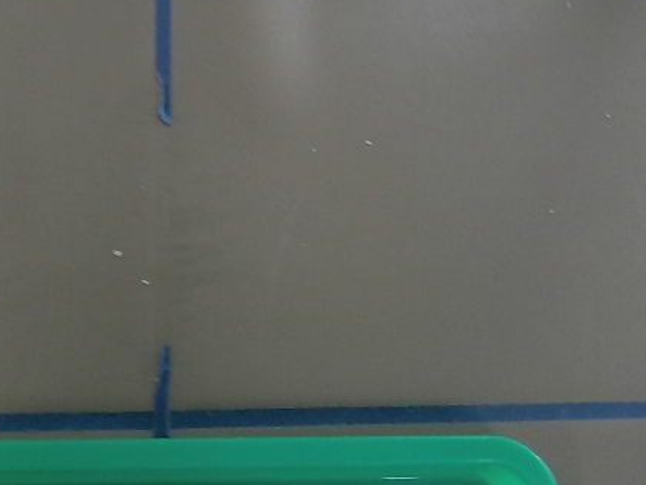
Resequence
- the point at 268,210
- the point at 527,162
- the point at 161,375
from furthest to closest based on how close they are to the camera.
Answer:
1. the point at 527,162
2. the point at 268,210
3. the point at 161,375

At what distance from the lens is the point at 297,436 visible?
0.374 m

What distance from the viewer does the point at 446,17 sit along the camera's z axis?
1.527 ft

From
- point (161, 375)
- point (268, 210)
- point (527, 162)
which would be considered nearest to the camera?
point (161, 375)

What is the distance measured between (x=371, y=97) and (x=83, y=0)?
190 mm

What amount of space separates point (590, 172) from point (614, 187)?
0.018 m

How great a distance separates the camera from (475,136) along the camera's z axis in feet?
1.490

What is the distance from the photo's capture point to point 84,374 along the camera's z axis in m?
0.392

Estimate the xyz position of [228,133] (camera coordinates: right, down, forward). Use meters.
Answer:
(-0.057, -0.066, 0.429)

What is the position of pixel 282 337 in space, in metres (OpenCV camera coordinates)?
(-0.024, 0.055, 0.413)

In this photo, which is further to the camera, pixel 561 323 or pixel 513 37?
pixel 513 37

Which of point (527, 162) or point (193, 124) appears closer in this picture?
point (193, 124)

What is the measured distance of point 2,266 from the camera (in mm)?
394

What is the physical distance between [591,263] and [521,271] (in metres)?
0.046

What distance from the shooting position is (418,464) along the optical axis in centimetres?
38.2

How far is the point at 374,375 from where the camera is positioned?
0.417 metres

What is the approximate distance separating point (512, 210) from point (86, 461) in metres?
0.284

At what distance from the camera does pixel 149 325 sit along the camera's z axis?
1.319 ft

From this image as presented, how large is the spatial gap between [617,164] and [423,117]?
0.421ft

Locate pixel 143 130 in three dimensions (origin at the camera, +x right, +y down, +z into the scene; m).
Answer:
(-0.108, -0.067, 0.421)

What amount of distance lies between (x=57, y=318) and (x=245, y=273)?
0.109 metres

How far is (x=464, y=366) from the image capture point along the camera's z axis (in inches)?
16.80

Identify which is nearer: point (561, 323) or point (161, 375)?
point (161, 375)
